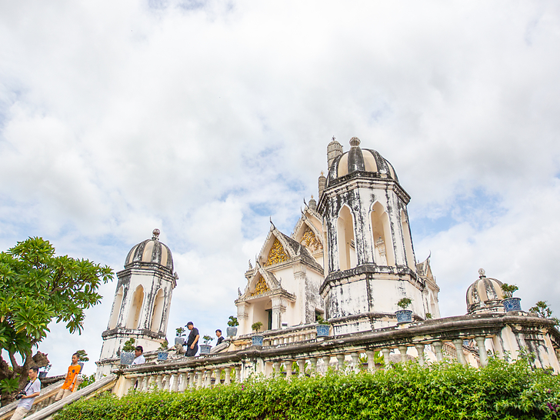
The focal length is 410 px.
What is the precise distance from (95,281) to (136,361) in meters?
2.78

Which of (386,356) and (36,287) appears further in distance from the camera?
(36,287)

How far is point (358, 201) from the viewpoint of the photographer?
1447 cm

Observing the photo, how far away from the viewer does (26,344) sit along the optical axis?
1073cm

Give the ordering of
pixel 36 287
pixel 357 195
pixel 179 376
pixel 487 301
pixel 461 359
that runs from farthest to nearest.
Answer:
pixel 487 301 → pixel 357 195 → pixel 36 287 → pixel 179 376 → pixel 461 359

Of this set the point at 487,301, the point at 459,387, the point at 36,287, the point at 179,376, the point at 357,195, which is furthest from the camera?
the point at 487,301

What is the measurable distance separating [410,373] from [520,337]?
1.67 m

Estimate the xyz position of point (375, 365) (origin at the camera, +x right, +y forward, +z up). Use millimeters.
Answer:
(1455, 6255, -2384)

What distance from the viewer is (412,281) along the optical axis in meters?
13.3

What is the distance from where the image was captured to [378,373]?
5.21 metres

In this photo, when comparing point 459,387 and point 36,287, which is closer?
point 459,387

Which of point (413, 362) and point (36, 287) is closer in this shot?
point (413, 362)

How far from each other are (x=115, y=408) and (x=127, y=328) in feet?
48.7

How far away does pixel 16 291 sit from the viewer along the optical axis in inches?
423

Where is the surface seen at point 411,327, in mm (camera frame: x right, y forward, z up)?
(1984, 6149, -1763)

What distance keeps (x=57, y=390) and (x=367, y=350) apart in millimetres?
9145

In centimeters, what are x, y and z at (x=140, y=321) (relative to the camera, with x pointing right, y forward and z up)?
(-757, 2206, -607)

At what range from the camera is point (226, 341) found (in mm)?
15192

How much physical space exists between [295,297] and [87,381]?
10.3m

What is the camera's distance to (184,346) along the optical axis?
1448 centimetres

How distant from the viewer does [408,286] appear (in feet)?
42.5

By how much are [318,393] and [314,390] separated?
0.22ft

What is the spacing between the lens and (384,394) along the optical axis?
195 inches
